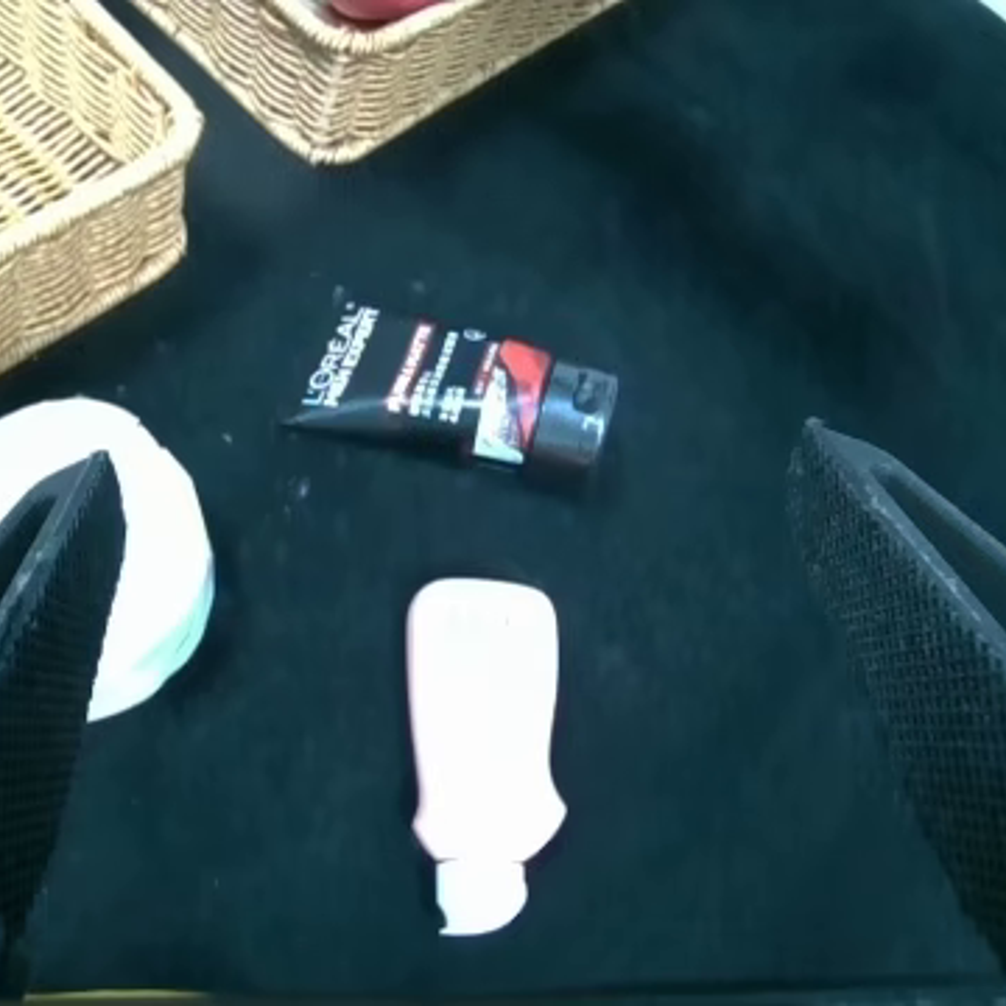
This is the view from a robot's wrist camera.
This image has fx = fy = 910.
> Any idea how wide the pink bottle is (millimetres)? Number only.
47
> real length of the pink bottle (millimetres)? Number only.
114
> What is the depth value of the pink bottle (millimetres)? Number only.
303
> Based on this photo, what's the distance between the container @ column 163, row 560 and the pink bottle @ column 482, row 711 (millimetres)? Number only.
117
